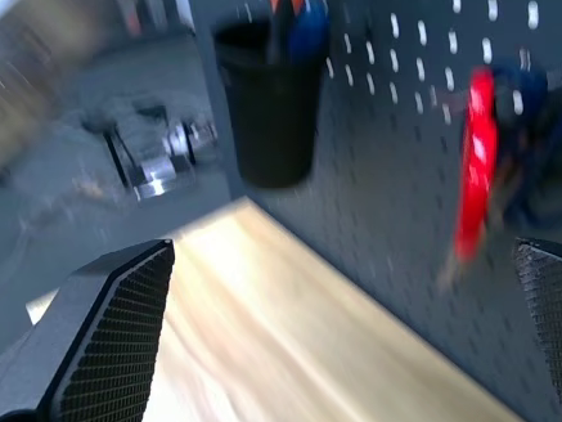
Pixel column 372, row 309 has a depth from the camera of 19.8 inches.
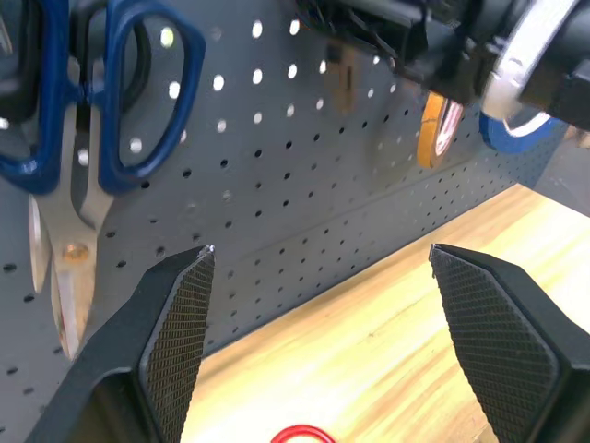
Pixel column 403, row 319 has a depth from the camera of 14.1 inches.
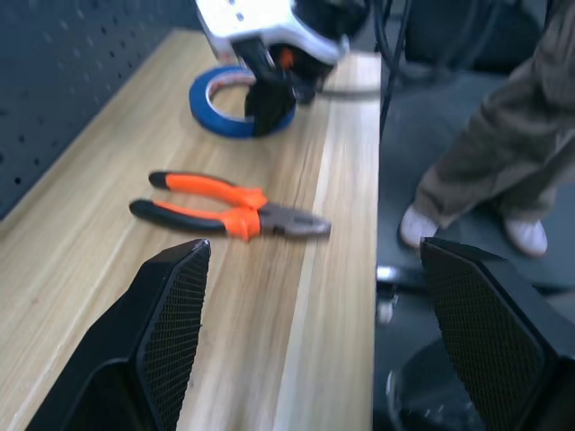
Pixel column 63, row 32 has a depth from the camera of 11.7 inches.
